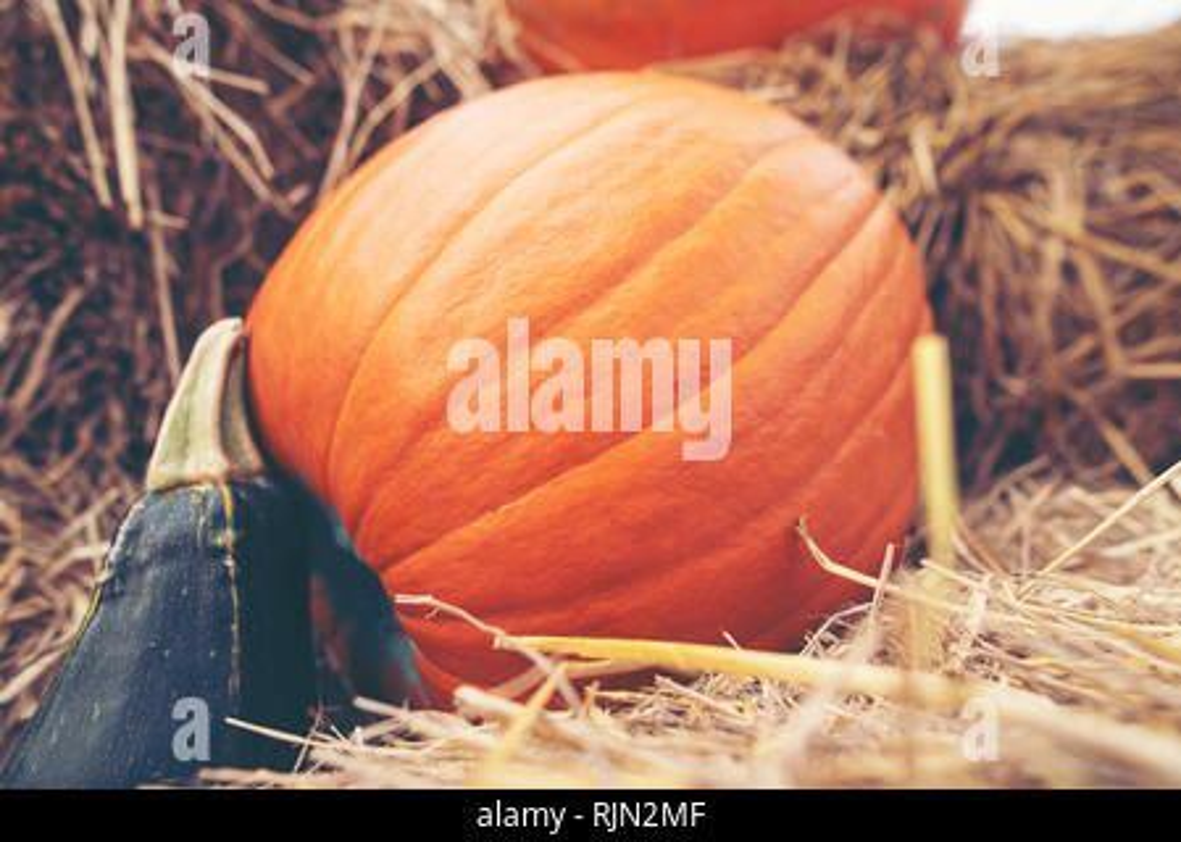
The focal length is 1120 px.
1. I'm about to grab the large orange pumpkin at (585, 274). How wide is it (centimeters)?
Looks like 27.0 centimeters.
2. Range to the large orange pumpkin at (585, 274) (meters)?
Estimated at 0.448 meters.
